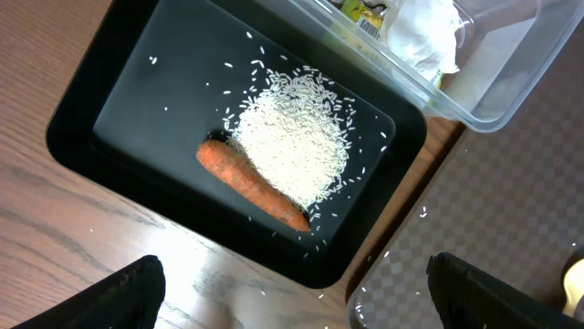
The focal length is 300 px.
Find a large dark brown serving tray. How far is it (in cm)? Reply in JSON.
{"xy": [137, 115], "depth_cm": 26.6}
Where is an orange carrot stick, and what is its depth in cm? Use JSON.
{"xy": [222, 161], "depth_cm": 25.2}
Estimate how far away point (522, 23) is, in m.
0.24
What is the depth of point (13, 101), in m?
0.25
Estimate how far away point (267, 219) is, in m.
0.29
